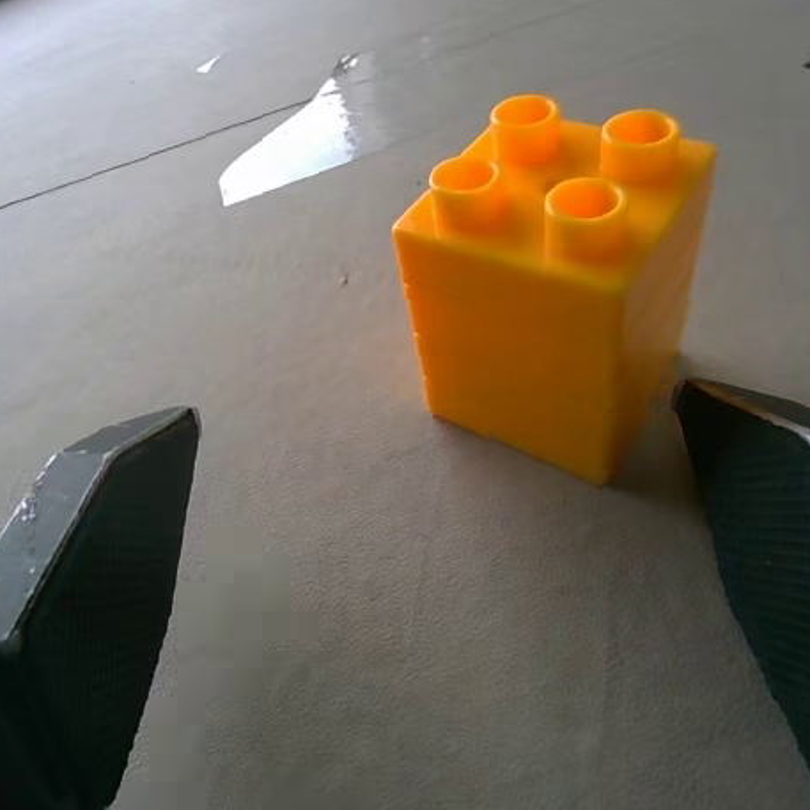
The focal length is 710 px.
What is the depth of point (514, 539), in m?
0.097
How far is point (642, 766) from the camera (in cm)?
7.6
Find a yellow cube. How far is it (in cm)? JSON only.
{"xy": [546, 250], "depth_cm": 7.8}
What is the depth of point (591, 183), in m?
0.078
